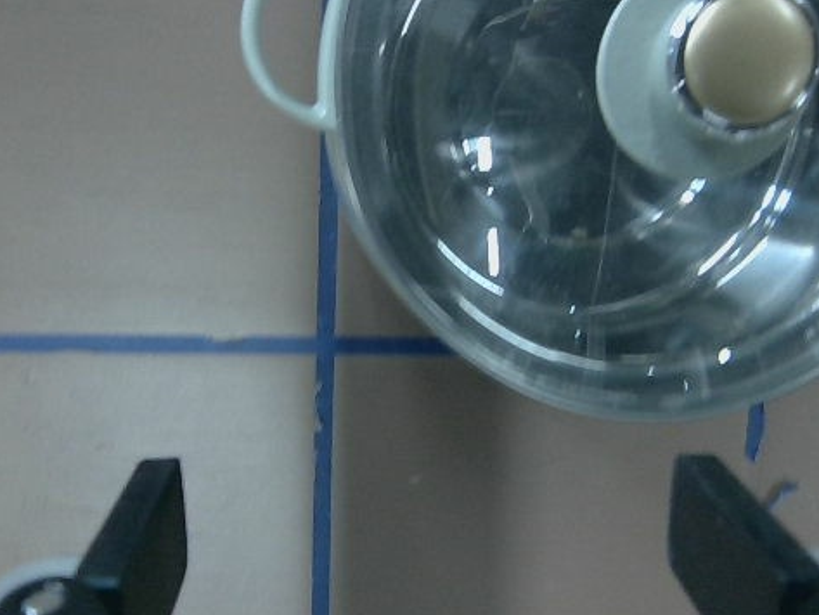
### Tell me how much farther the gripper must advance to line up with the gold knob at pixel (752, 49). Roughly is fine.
9 cm

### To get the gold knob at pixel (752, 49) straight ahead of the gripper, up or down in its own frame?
up

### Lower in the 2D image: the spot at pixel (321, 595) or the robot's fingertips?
the spot at pixel (321, 595)

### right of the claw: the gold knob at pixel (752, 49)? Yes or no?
yes

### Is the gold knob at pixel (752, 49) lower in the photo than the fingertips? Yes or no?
no

